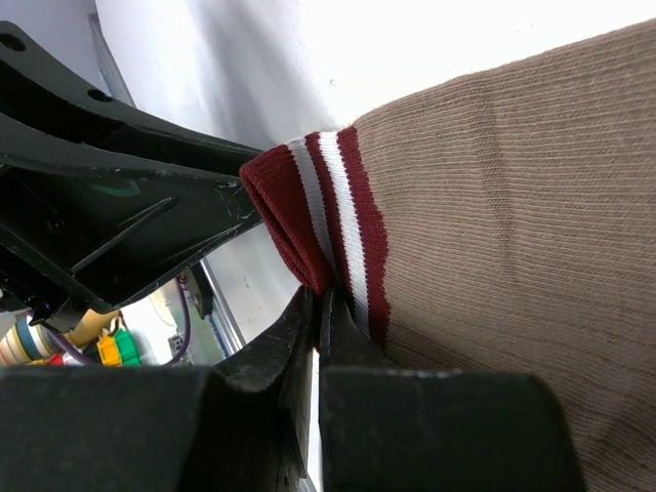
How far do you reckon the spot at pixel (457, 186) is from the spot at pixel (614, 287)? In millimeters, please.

35

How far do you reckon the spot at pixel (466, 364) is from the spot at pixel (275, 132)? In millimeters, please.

110

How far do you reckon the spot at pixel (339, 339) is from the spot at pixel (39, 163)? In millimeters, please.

110

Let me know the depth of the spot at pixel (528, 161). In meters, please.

0.073

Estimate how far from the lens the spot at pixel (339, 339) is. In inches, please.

3.6

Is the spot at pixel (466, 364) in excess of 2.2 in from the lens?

Yes.

